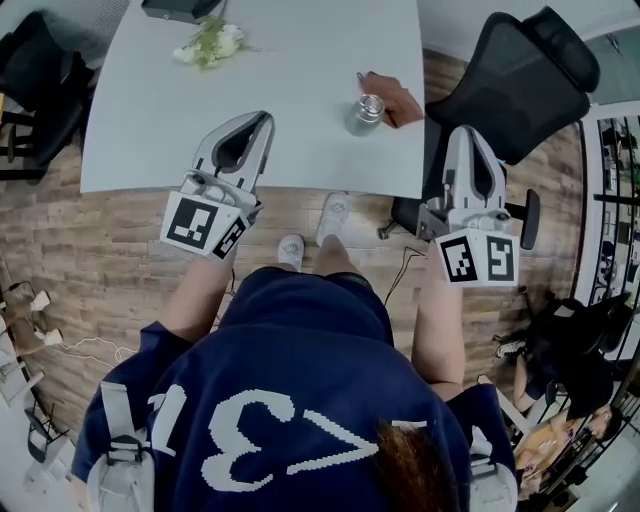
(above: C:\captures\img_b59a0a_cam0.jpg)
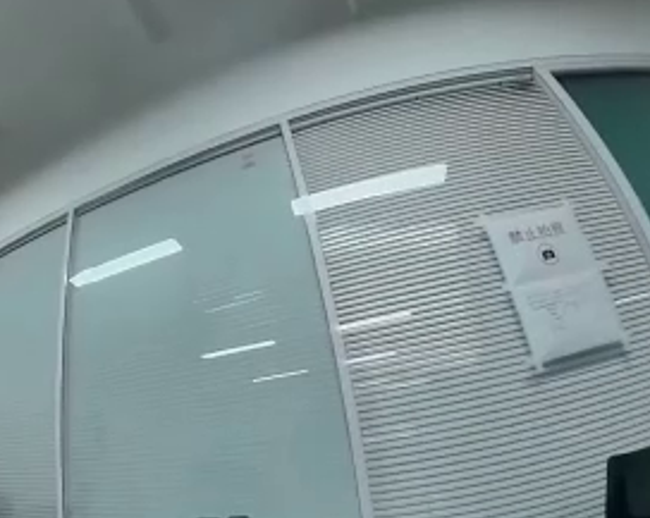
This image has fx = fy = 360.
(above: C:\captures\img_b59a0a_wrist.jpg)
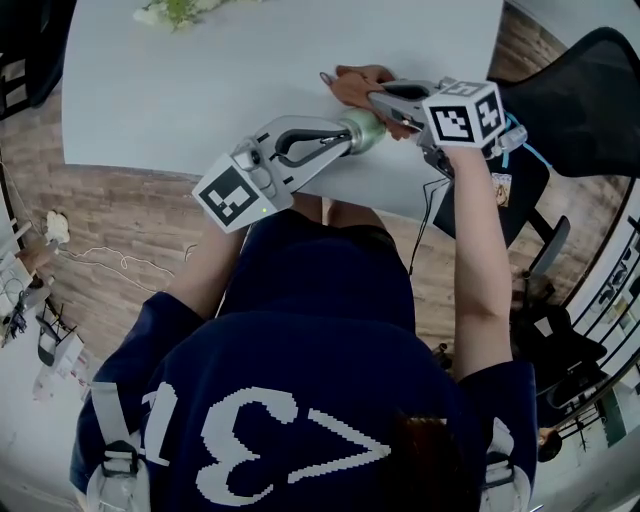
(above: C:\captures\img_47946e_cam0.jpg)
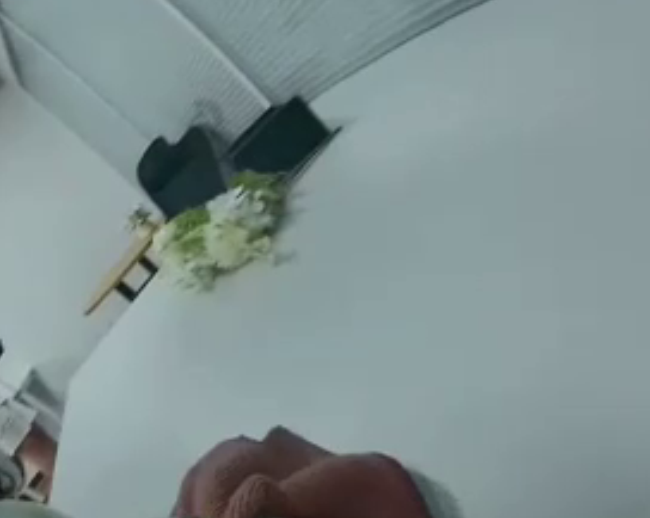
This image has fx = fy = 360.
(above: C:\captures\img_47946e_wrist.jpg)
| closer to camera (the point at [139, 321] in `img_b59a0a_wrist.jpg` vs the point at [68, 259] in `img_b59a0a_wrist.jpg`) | point at [139, 321] in `img_b59a0a_wrist.jpg` |
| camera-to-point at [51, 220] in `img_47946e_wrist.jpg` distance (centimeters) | 236.6 |
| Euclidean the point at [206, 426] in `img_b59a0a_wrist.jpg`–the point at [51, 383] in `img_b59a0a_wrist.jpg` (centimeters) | 71.7 |
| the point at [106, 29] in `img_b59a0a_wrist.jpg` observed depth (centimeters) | 186.7 |
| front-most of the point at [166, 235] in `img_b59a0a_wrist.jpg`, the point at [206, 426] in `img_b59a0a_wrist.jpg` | point at [206, 426] in `img_b59a0a_wrist.jpg` |
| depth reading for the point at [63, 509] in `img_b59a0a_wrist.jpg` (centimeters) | 83.4 |
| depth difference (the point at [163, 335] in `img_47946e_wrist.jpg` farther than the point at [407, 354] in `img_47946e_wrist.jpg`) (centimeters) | 24.3 |
